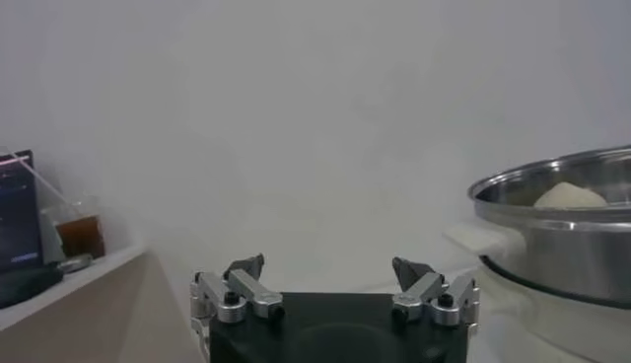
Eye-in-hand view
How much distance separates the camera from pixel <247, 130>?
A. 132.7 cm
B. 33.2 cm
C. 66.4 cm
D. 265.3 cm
C. 66.4 cm
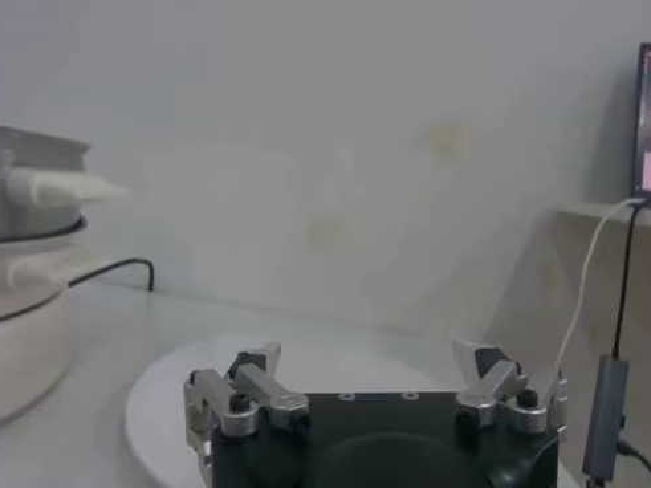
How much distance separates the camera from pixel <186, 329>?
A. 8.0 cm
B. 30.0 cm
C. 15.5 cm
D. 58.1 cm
D. 58.1 cm
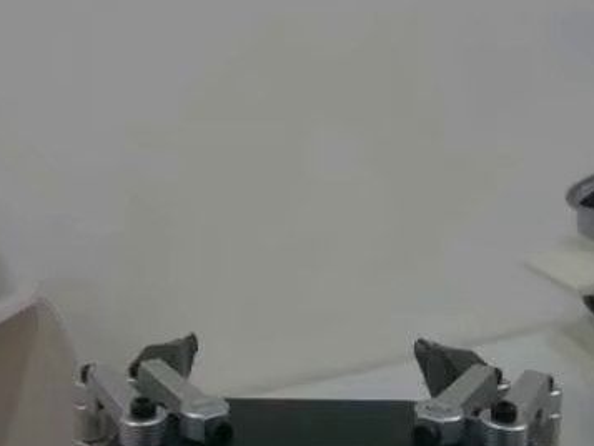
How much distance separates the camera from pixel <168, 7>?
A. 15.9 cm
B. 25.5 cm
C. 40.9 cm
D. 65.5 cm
D. 65.5 cm
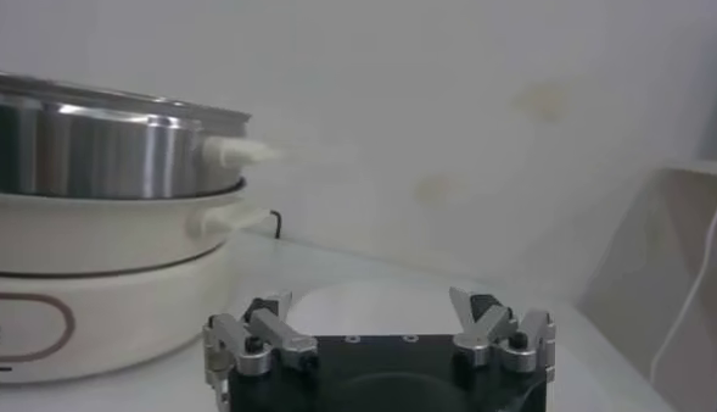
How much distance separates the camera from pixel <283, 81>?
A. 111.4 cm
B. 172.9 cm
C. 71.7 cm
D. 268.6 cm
C. 71.7 cm
